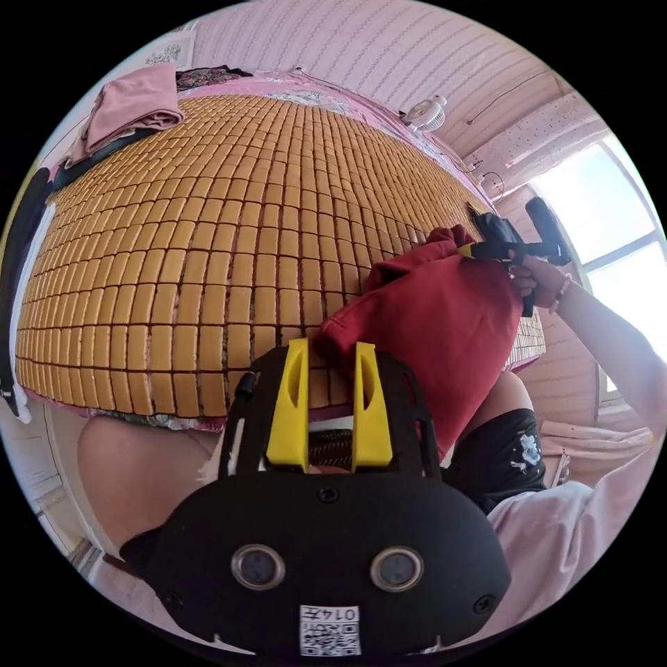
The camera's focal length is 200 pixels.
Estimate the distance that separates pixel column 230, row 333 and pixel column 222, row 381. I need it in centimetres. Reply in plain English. Estimated: 4.1 cm.
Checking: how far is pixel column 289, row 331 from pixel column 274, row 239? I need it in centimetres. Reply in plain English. ~10.5 cm
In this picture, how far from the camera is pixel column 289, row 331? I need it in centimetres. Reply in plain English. I'd say 17.6 cm.
